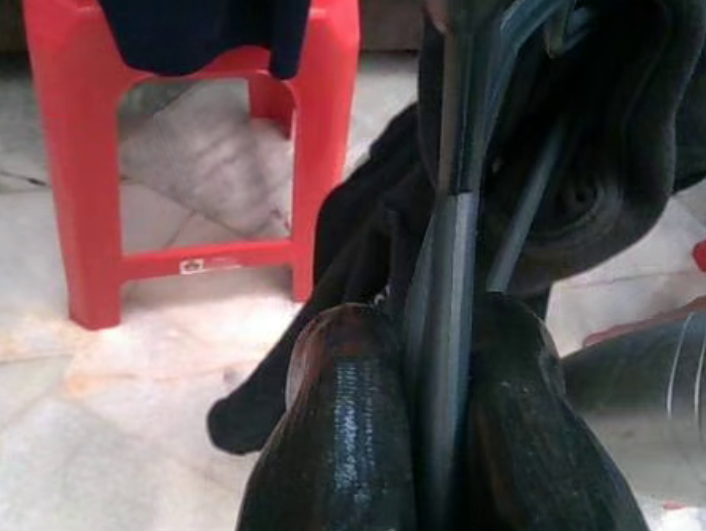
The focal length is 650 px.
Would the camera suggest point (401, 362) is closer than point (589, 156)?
Yes

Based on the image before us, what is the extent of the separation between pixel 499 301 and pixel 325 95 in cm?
55.1

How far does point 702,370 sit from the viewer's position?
0.282 meters

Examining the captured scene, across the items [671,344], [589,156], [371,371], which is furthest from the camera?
[671,344]

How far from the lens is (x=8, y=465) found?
680 mm

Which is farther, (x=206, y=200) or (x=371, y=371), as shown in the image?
(x=206, y=200)

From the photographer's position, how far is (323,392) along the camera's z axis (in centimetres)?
6.6

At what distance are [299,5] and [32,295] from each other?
20.62 inches

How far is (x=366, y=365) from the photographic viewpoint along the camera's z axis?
69mm

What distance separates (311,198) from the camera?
711 mm

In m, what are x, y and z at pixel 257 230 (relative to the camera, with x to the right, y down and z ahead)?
(-0.133, -0.047, 0.896)

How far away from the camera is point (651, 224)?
19.1cm

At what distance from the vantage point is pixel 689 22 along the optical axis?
0.441ft

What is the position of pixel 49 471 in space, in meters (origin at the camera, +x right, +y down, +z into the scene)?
(-0.329, 0.224, 0.687)

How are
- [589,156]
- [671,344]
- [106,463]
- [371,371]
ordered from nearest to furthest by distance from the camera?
[371,371], [589,156], [671,344], [106,463]

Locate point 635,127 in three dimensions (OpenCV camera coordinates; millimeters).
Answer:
(70, -34, 157)

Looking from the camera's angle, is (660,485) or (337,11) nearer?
(660,485)

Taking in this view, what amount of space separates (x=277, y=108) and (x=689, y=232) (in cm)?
72.9

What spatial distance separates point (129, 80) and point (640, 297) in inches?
32.10

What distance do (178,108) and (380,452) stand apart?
992 mm

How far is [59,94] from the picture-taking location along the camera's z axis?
1.732 feet

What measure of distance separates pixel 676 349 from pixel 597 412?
0.170 ft

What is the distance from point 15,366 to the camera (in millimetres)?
741
